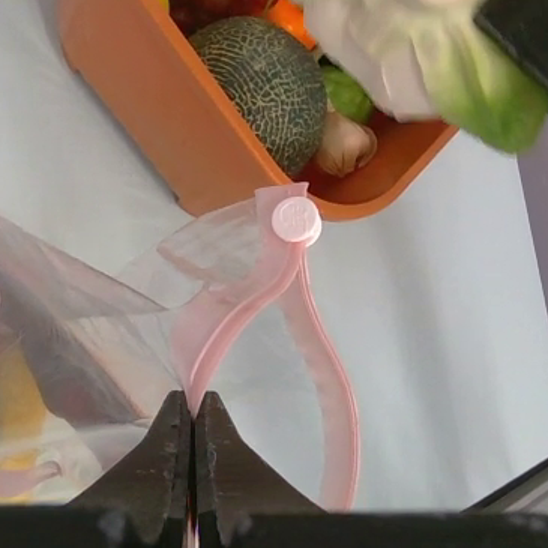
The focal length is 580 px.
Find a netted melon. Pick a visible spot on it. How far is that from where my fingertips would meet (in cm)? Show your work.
Where the fingertips would meet: pixel (185, 394), depth ≈ 14.9 cm
Netted melon: pixel (260, 65), depth ≈ 37.0 cm
Ahead = object depth - fingertip depth = 37.0 - 14.9 = 22.1 cm
Right of the fingertips ≈ 4.5 cm
Down from the fingertips ≈ -18.3 cm
Total distance = sqrt(ahead^2 + right^2 + down^2) = sqrt(22.1^2 + 4.5^2 + (-18.3)^2) = 29.0 cm
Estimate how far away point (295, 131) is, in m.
0.388
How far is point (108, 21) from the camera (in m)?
0.355
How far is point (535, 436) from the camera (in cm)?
69.1
